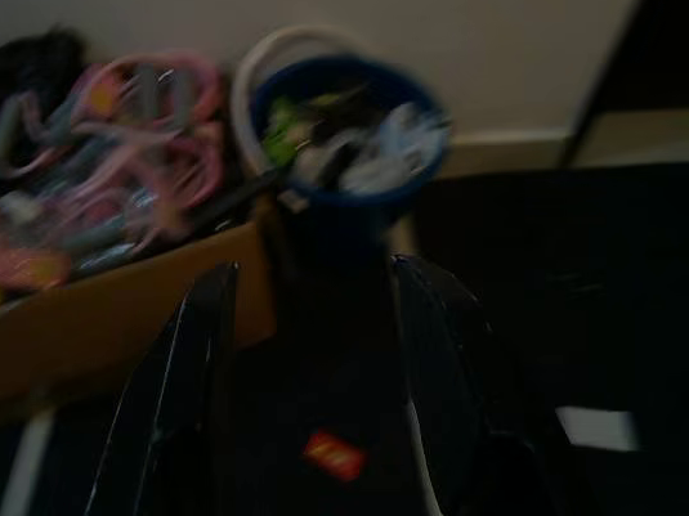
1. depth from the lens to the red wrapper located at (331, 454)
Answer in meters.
0.773 m
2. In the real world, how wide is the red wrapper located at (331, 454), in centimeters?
4.9 cm
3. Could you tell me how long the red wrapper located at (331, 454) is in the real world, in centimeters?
8.4 cm
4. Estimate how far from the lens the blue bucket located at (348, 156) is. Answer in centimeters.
77.8 cm
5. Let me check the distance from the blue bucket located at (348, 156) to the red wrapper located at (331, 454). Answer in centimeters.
44.5 cm
